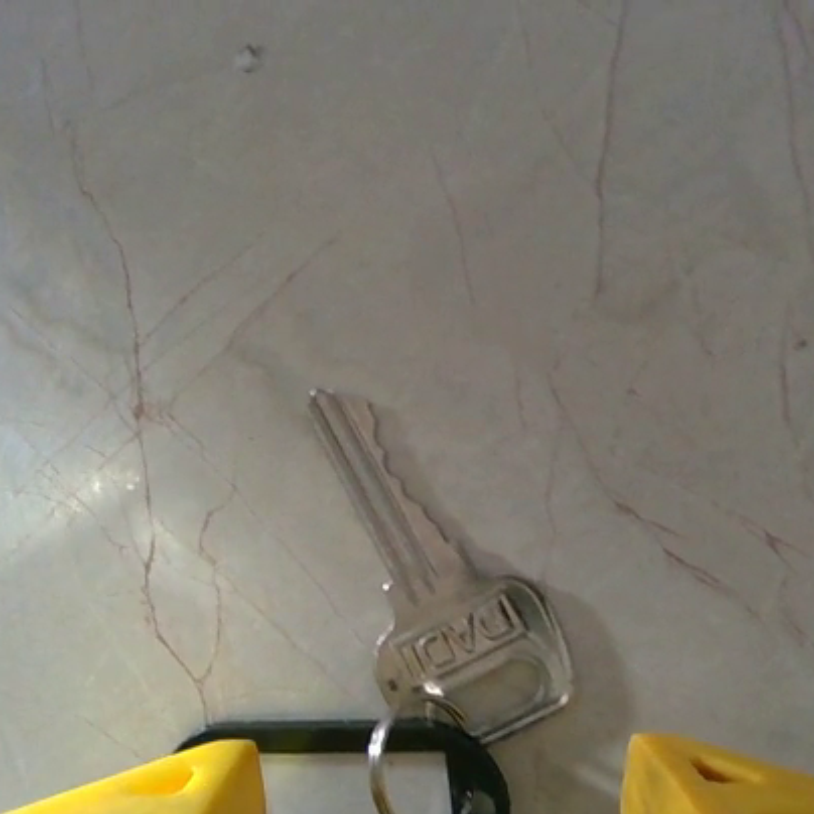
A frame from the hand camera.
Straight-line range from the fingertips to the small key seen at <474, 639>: 2.0 cm.
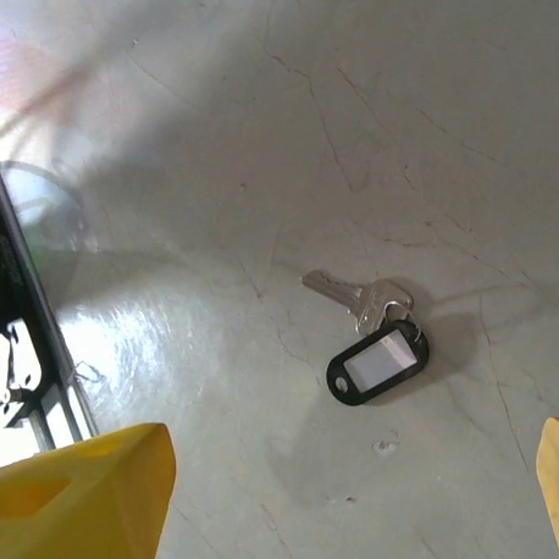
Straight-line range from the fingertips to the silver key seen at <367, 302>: 10.5 cm.
